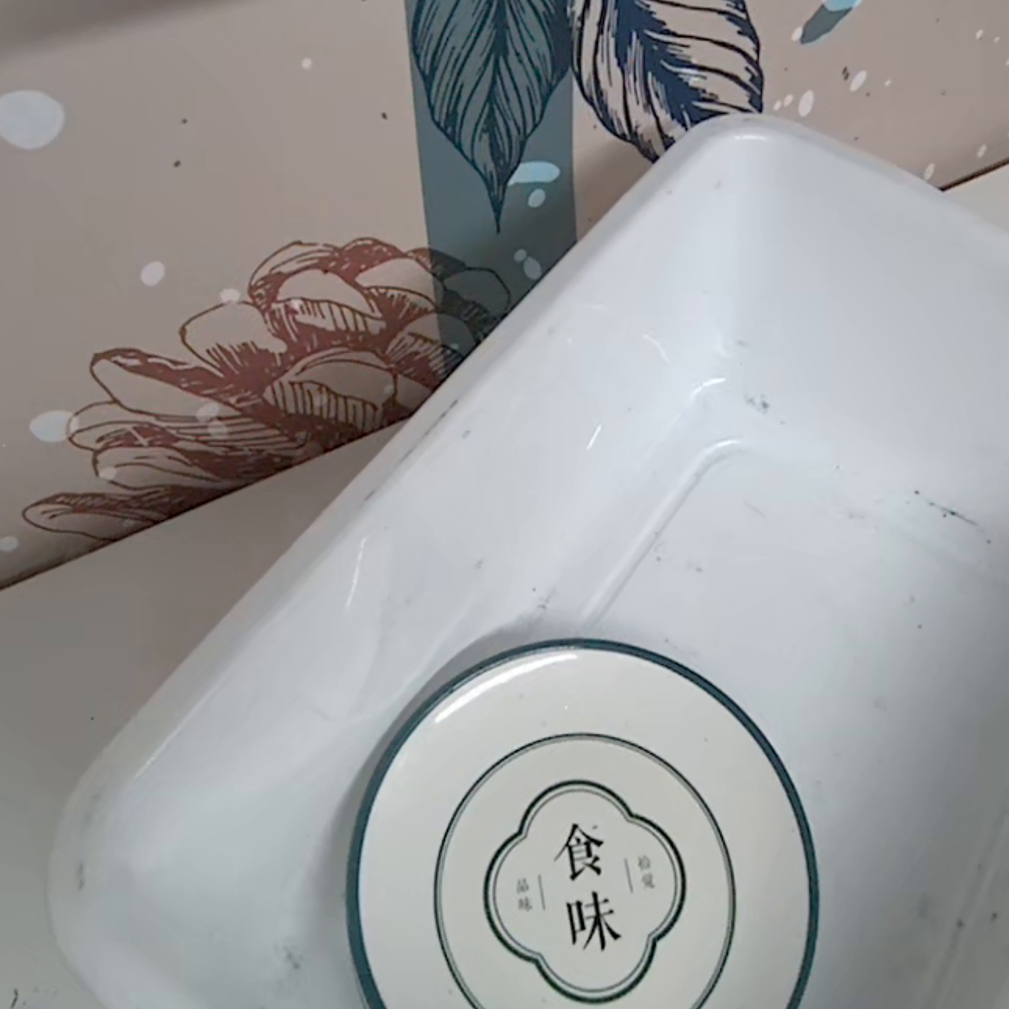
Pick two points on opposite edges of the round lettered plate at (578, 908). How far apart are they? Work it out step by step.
True size: about 18.1 cm
Edge pixels: (351, 871), (814, 933)
Size in pixels = sqrt((814 - 351)^2 + (933 - 871)^2) = 467 px
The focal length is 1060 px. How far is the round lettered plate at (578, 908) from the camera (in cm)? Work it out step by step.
Depth = focal length * true size / size in pixels = 1060 * 18.1 / 467 = 41.1 cm
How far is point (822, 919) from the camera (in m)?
0.427
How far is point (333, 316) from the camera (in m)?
0.522
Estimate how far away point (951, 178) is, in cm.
73.3
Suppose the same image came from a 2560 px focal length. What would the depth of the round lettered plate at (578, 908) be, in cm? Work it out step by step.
Depth = focal length * true size / size in pixels = 2560 * 18.1 / 467 = 99.2 cm
